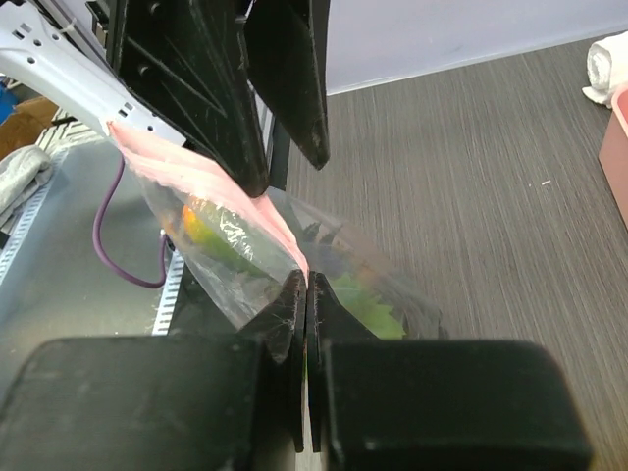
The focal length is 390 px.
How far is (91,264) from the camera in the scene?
601 mm

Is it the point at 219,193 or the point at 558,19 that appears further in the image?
the point at 558,19

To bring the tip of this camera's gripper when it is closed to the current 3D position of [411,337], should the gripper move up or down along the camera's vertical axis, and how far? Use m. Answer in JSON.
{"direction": "down", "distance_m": 0.085}

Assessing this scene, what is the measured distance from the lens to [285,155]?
60.6cm

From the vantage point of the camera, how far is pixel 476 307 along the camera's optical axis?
397mm

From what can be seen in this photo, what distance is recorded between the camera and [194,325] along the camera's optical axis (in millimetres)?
485

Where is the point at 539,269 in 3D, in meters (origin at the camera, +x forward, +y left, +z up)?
(0.398, -0.233, -0.036)

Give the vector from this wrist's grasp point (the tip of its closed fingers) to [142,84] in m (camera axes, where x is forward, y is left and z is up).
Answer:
(0.014, 0.071, 0.082)

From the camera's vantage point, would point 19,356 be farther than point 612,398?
Yes

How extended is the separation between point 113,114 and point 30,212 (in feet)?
1.56

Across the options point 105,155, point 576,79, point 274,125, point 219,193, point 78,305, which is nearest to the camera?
point 219,193

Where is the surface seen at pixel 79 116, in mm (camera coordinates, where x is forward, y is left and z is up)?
(393, 243, 123)

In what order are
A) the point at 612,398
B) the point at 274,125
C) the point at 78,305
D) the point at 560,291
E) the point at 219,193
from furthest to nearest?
the point at 274,125 → the point at 78,305 → the point at 560,291 → the point at 612,398 → the point at 219,193

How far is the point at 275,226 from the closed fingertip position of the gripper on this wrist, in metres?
0.03

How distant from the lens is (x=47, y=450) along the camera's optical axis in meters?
0.03

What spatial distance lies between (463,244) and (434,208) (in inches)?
2.41

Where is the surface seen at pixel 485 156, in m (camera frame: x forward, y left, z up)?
(0.490, -0.218, 0.101)

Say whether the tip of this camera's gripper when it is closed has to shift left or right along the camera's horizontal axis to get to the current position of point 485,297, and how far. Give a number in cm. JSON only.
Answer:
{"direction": "right", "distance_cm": 18.0}

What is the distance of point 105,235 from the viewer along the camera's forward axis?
2.059ft

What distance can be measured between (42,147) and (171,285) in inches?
22.15

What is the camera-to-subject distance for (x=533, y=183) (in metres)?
0.45

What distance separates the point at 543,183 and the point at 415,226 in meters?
0.15

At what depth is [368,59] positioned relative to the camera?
667 millimetres

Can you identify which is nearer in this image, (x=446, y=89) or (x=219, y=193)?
(x=219, y=193)

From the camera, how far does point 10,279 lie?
25.19 inches

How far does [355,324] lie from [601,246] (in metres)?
0.41

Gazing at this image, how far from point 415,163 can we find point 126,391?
519mm
